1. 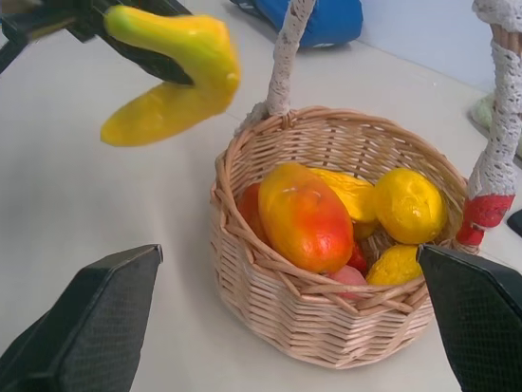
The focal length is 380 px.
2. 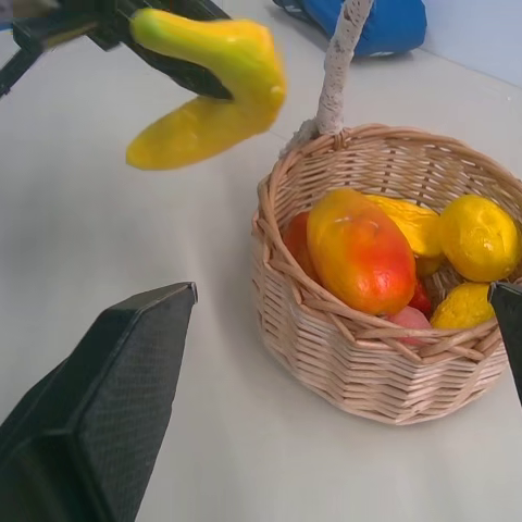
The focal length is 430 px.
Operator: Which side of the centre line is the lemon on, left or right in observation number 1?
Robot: Right.
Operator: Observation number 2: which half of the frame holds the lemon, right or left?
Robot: Right.
